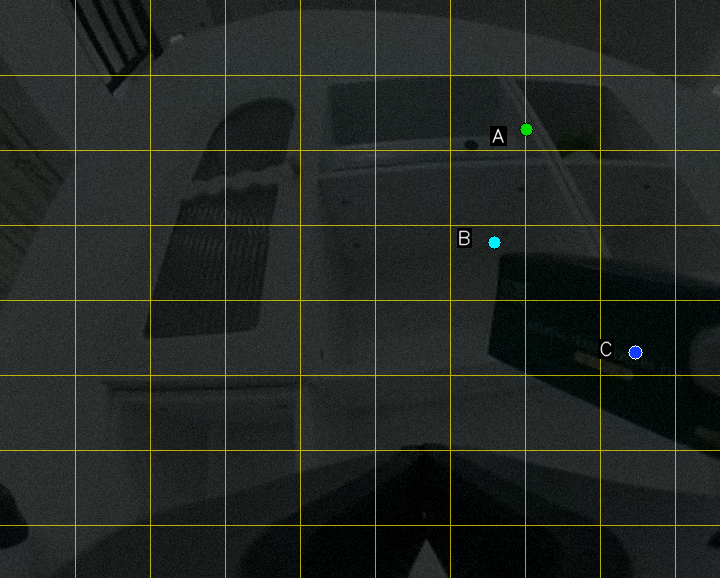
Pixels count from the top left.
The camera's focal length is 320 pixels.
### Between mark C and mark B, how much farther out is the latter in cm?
about 54.2 centimetres

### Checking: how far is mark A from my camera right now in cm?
about 51.0 centimetres

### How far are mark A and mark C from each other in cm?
about 55.2 centimetres

